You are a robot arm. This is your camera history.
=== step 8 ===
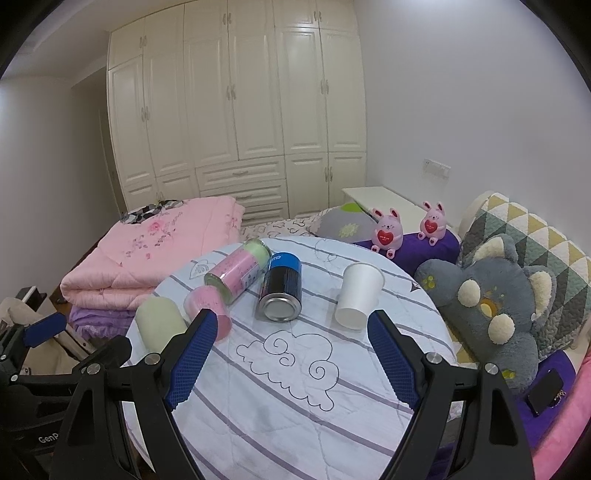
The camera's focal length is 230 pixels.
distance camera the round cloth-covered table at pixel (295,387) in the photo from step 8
249 millimetres

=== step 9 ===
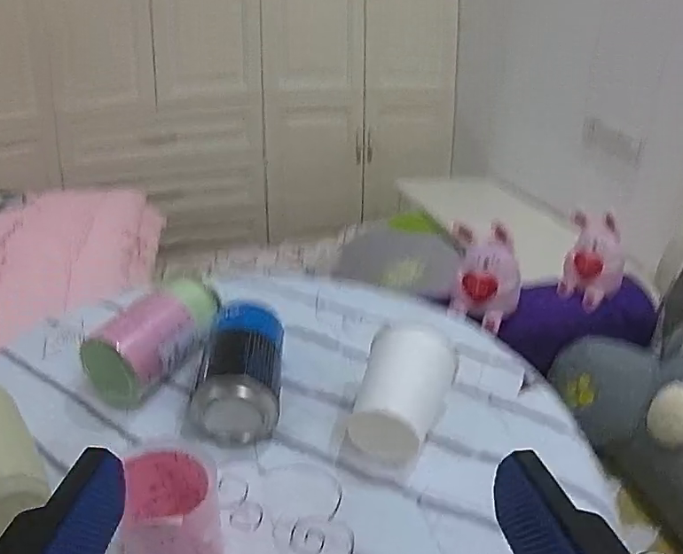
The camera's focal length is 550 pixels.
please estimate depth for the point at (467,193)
1826 millimetres

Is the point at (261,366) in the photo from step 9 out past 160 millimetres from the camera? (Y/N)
Y

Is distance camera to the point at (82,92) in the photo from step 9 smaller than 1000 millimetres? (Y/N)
N

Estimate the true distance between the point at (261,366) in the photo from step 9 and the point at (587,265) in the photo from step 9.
708 millimetres

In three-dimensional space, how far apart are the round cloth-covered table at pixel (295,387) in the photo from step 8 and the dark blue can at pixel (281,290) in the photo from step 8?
140 millimetres

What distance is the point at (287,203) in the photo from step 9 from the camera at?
2180 millimetres

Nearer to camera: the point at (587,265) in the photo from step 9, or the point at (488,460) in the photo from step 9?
the point at (488,460) in the photo from step 9

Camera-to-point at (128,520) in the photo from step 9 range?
244 millimetres

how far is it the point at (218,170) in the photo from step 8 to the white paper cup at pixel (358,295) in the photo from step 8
1861 millimetres

